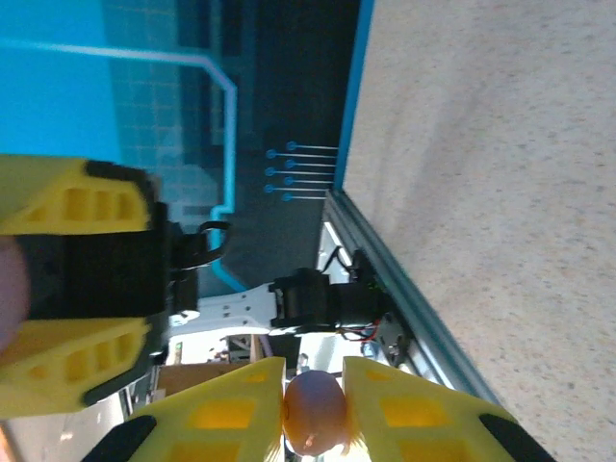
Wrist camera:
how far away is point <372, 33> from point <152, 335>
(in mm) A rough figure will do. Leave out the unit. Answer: 571
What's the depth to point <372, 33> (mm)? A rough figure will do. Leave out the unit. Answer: 576
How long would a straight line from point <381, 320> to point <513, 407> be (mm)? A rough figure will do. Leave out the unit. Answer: 230
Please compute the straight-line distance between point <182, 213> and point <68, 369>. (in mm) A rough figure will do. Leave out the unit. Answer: 686
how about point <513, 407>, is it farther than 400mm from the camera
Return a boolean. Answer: False
